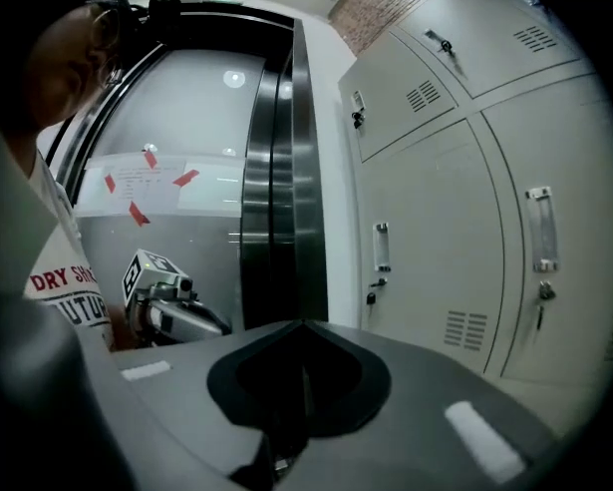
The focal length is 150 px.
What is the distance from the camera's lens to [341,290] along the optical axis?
371mm

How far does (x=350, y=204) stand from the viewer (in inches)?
15.84

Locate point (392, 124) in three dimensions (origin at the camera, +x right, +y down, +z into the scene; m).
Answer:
(0.199, -0.285, 0.268)

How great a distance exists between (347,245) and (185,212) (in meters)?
0.507

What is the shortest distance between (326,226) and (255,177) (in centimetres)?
33.6

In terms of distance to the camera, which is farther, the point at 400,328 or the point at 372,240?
the point at 372,240

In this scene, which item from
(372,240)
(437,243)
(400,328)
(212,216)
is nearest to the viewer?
(437,243)

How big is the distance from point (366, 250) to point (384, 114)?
356 millimetres

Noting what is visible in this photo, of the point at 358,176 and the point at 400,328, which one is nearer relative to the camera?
the point at 400,328

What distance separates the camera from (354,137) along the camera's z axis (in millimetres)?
383

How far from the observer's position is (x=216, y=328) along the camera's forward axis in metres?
0.125

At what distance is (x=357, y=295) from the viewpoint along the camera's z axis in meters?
0.386

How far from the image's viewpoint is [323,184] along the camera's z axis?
1.220ft

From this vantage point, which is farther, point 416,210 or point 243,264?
point 243,264

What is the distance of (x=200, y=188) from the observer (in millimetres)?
430

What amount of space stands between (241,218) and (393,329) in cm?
53.0

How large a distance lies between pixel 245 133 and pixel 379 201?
0.578 metres

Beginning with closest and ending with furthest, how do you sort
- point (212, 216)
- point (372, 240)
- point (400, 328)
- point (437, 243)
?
point (437, 243) → point (400, 328) → point (372, 240) → point (212, 216)

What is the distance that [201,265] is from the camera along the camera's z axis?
0.416 m

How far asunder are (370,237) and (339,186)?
0.167 m

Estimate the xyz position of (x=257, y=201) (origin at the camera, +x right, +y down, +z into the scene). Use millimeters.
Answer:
(-170, -154, 500)

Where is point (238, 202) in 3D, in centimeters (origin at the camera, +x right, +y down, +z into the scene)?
(-23.3, -14.9, 48.3)

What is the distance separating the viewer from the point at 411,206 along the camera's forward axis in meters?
0.252
